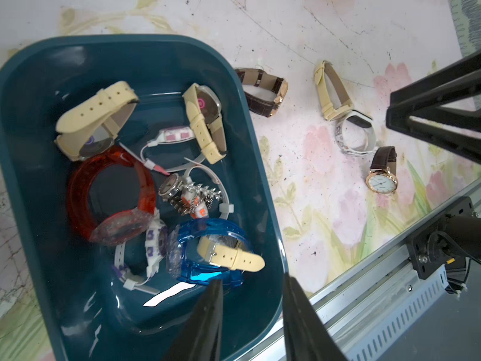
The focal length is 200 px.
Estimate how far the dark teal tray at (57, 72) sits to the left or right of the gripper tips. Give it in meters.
left by 0.140 meters
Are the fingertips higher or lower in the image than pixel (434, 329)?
higher
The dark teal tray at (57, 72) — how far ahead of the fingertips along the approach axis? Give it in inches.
about 3.9 inches
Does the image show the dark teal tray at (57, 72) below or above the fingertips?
above
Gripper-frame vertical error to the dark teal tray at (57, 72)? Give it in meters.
up by 0.085 meters
